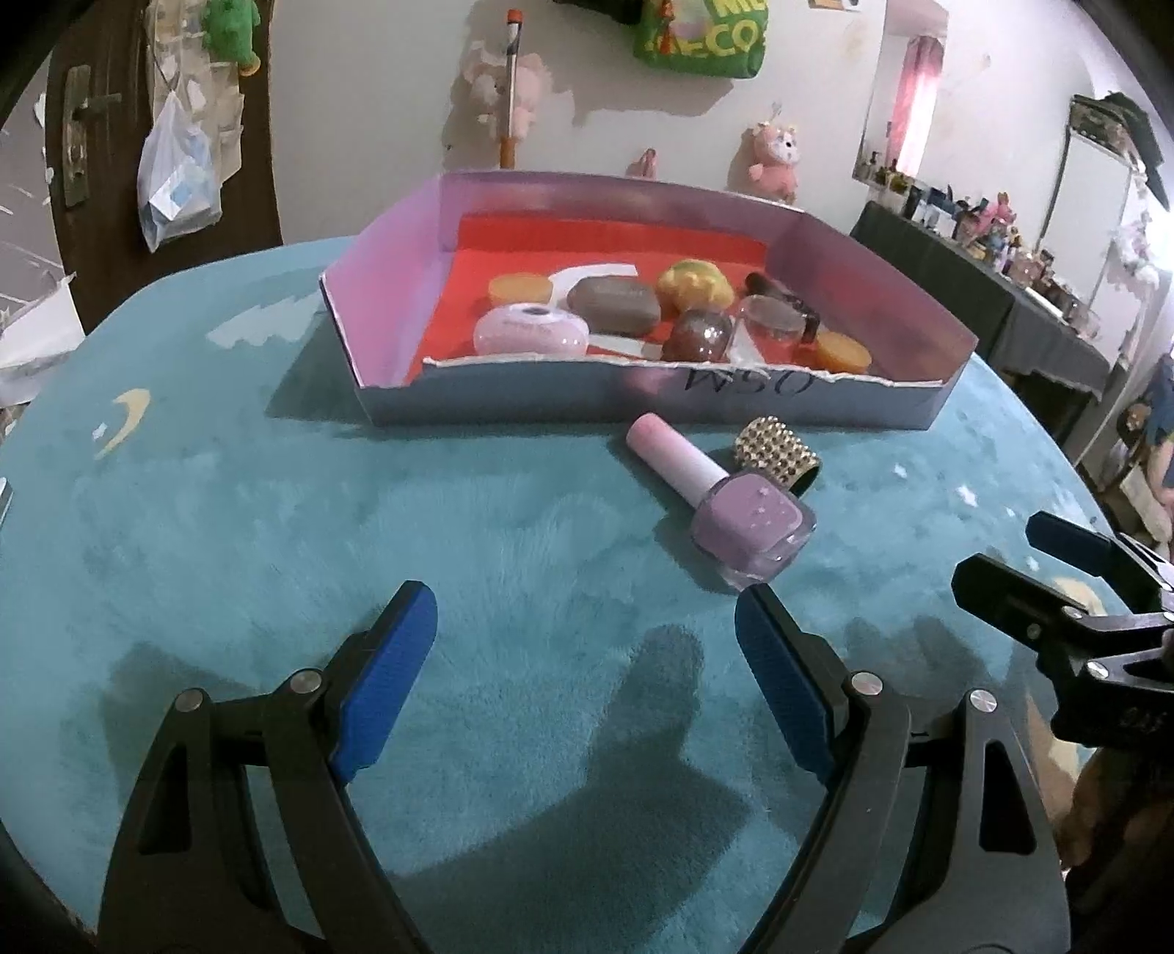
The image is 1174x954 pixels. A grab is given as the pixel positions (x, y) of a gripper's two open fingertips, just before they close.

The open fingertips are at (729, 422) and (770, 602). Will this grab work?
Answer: No

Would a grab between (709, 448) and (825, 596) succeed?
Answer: No

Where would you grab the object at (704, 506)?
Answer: [[638, 573], [842, 531]]

